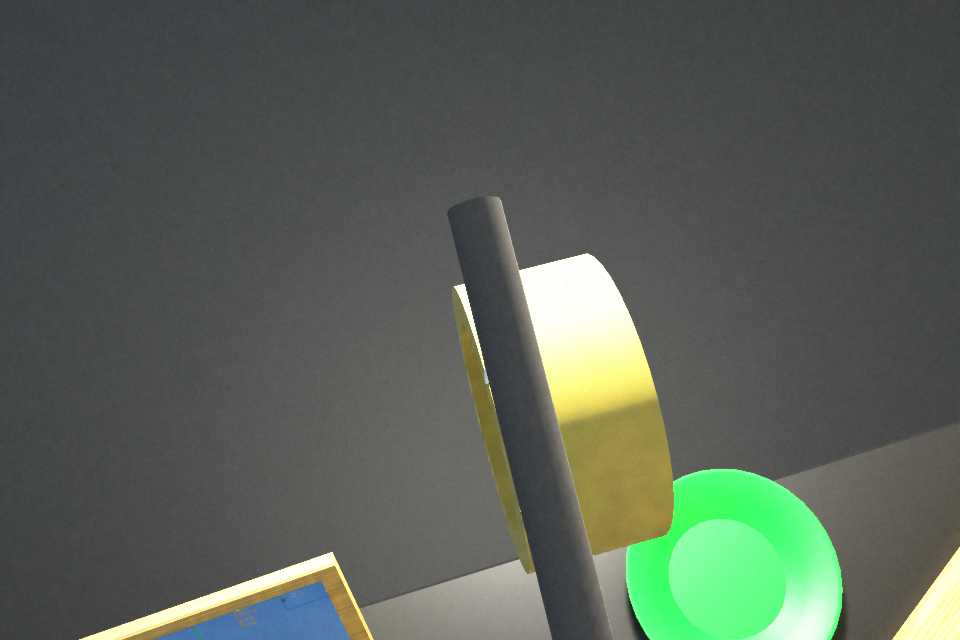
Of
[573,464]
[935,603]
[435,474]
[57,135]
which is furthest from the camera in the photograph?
[57,135]

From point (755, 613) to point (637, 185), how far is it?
0.94 metres

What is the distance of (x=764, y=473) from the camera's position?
125.1 cm

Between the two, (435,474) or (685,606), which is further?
(435,474)

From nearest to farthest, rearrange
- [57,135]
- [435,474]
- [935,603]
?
[935,603], [435,474], [57,135]

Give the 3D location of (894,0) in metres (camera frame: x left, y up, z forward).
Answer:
(-0.745, 0.575, 1.589)

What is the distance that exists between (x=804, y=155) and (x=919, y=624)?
3.363 feet

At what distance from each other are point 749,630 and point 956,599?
140 mm

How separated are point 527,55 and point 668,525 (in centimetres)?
137.5

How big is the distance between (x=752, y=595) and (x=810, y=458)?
714 millimetres

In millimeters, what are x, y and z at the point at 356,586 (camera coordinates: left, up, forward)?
(168, -362, 1199)

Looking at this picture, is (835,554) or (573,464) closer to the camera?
(573,464)

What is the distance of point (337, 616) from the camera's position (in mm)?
446

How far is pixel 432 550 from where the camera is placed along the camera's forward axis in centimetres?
121.6

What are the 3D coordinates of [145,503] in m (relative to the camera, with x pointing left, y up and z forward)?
(0.473, -0.260, 1.249)

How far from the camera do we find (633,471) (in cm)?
26.7

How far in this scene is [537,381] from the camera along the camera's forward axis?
176mm

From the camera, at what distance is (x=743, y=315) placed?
4.424 feet

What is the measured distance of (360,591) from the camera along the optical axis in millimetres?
1196

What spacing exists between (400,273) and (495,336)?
1.22 meters

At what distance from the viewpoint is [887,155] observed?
4.785 ft

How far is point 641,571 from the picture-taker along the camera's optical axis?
1.968ft

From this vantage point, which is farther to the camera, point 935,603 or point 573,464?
point 935,603
